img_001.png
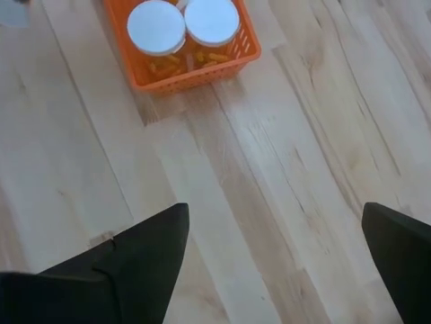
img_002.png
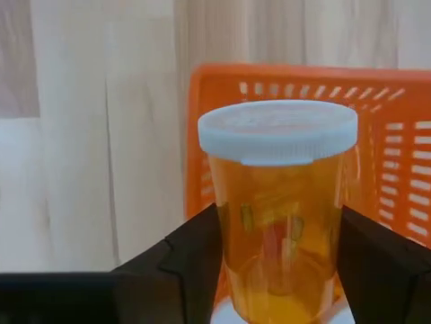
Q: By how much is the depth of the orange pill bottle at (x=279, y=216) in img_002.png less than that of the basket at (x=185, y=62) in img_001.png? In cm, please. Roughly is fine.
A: 20 centimeters
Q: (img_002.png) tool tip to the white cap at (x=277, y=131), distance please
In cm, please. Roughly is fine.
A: 5 centimeters
